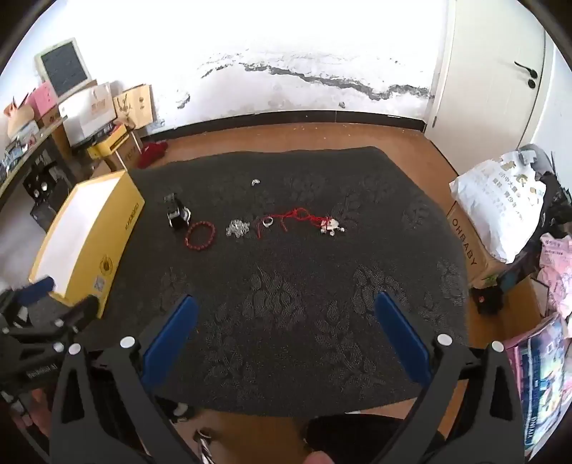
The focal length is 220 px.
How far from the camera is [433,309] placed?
11.09 inches

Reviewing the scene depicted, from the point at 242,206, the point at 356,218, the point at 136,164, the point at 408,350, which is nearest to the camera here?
the point at 408,350

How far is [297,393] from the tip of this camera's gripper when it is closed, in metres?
0.201

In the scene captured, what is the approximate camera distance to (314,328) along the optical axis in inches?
11.28

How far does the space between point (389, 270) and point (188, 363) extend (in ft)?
1.141

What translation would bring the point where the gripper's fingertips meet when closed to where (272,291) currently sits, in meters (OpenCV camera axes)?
(-0.023, 0.051, 0.194)

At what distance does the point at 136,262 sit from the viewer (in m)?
0.362

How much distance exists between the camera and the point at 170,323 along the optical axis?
82 millimetres

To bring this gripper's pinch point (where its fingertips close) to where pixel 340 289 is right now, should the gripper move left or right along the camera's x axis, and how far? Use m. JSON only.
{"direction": "right", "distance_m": 0.080}

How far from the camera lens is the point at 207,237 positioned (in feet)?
1.276

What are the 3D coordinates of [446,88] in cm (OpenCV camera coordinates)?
(116.2, -106.1, 100.6)

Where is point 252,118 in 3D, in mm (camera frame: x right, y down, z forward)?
(-264, -886, 1507)

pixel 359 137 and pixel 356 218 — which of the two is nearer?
pixel 356 218

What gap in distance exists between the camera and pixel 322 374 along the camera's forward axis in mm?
246

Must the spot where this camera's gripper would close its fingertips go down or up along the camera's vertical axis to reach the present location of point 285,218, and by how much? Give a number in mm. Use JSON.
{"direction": "up", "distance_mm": 66}

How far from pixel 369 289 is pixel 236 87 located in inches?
62.64

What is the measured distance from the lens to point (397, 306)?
0.302 ft

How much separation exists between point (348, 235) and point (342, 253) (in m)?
0.039

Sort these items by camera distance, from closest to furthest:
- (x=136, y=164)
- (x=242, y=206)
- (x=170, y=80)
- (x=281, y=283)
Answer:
1. (x=281, y=283)
2. (x=242, y=206)
3. (x=170, y=80)
4. (x=136, y=164)

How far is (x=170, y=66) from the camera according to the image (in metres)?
1.073

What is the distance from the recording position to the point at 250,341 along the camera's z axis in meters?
0.278

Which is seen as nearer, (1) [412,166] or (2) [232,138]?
(1) [412,166]

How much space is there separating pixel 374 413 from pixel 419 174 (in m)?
1.349

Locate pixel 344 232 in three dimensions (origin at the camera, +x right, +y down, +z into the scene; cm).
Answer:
(10.2, -0.3, 38.1)

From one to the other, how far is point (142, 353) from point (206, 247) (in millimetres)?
327

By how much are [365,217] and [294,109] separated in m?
1.400

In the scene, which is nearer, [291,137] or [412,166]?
[412,166]
